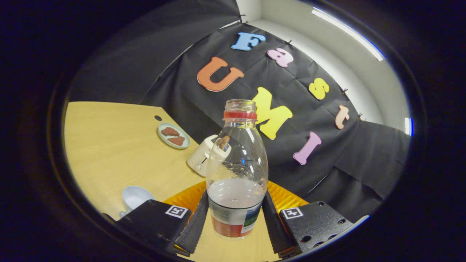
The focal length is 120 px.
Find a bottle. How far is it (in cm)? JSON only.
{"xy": [237, 172], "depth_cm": 9.1}
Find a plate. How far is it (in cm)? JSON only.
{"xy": [164, 124], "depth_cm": 57.4}
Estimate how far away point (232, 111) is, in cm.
9.8
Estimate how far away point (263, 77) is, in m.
0.784
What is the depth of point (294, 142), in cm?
83.3
